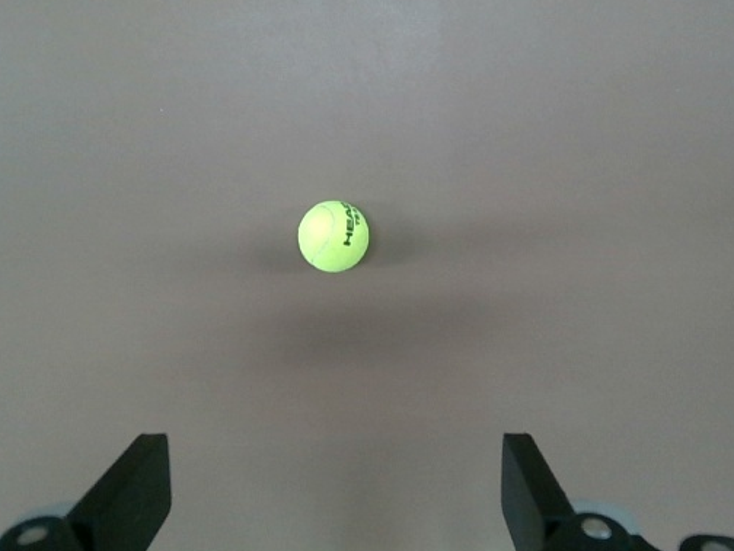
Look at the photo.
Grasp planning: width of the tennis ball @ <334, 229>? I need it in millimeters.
63 mm
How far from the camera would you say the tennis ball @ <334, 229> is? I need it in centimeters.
50.3 cm
